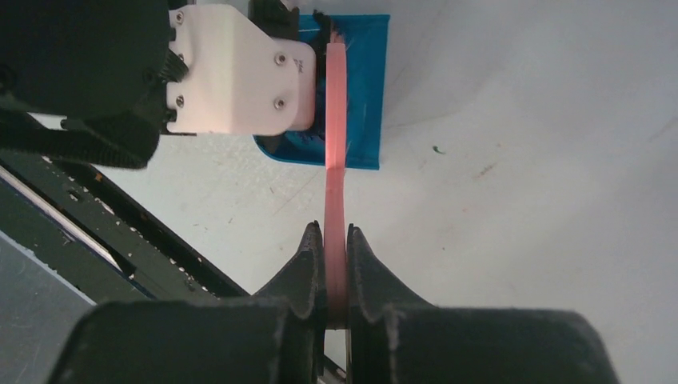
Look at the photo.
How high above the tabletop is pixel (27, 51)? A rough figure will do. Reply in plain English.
Its height is 24cm.
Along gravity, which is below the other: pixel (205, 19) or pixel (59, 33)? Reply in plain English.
Pixel (205, 19) is lower.
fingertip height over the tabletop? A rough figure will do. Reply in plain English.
The drop is 17cm.
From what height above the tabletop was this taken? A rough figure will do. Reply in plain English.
The camera is at 31cm.
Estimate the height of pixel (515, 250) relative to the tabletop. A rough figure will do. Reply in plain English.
Its height is 0cm.
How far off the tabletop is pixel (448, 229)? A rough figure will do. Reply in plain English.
It's 0cm up.
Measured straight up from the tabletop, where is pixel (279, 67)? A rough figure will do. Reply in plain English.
It's 15cm up.
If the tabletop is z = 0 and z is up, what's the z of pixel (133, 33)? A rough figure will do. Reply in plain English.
It's 21cm up.
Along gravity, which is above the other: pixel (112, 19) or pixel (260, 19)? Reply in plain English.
It's pixel (112, 19).
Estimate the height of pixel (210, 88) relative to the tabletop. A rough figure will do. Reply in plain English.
It's 16cm up.
